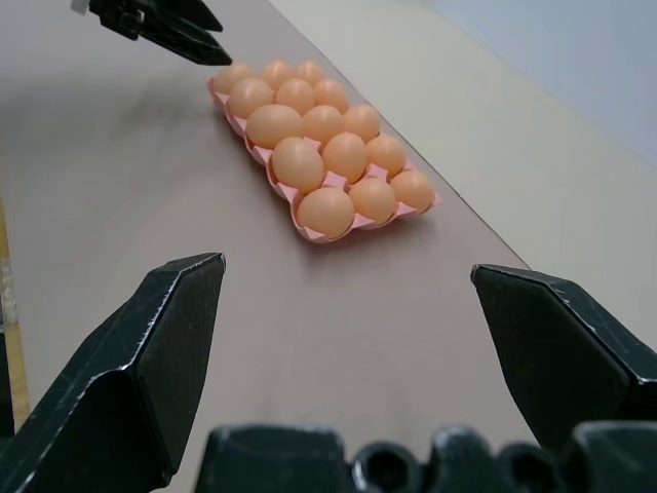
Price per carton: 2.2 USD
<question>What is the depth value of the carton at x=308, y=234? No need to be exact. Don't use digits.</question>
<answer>thirty centimetres</answer>
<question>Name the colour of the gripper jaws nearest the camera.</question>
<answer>The gripper jaws are black.</answer>
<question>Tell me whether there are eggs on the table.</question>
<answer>Yes, there are.</answer>
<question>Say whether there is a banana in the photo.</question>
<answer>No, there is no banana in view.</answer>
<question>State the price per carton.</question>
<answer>2.2 USD</answer>
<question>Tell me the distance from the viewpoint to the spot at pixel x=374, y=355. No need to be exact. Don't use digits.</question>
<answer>twenty-six centimetres</answer>
